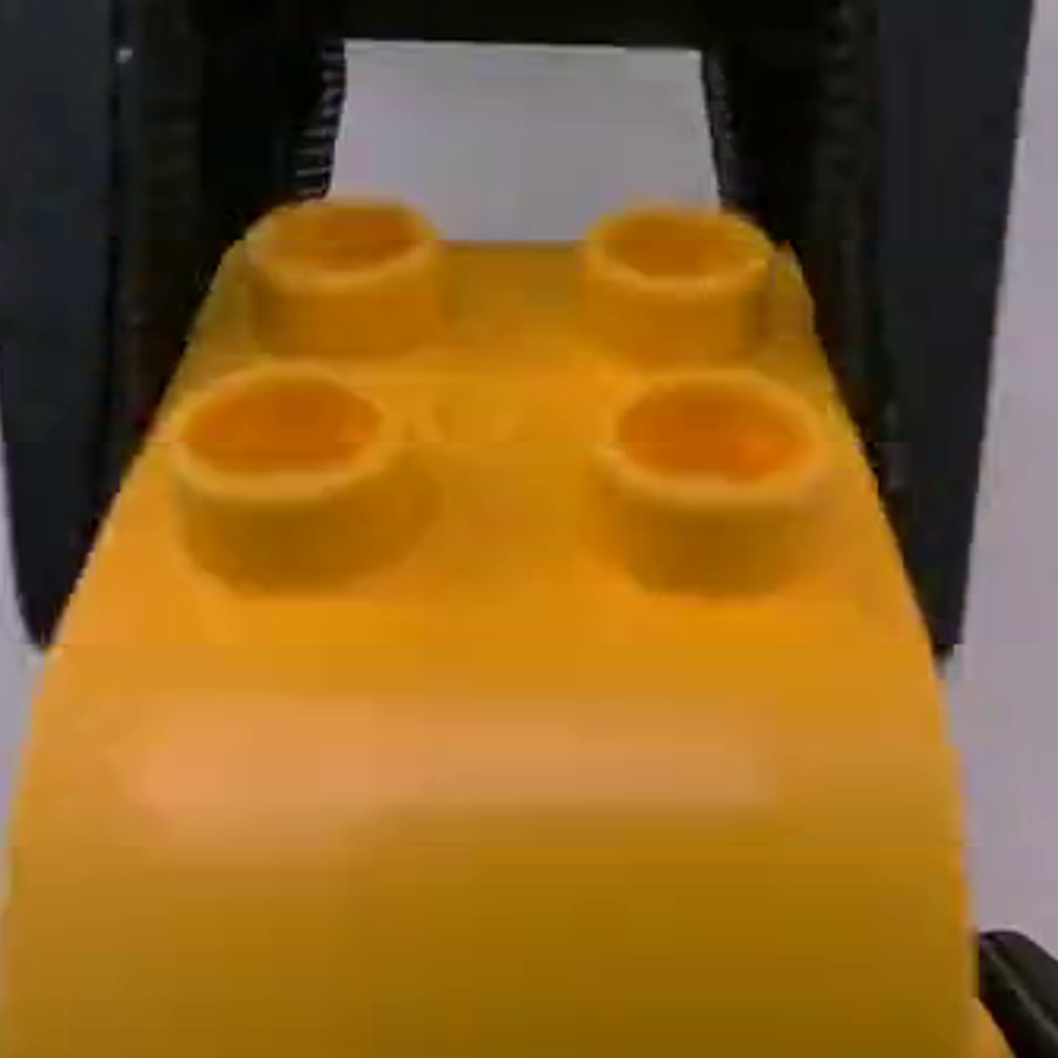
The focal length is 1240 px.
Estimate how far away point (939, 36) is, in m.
0.06
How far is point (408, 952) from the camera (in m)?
0.04
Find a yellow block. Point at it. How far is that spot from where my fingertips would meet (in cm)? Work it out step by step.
Where the fingertips would meet: at (587, 1012), depth ≈ 9.5 cm
Yellow block: at (487, 907), depth ≈ 4.1 cm
Ahead = object depth − fingertip depth = 4.1 − 9.5 = -5.4 cm
Right of the fingertips ≈ -0.4 cm
Down from the fingertips ≈ -2.3 cm
Distance = √(ahead² + right² + down²) = √((-5.4)² + (-0.4)² + (-2.3)²) = 5.9 cm
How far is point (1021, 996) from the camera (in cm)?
8.1
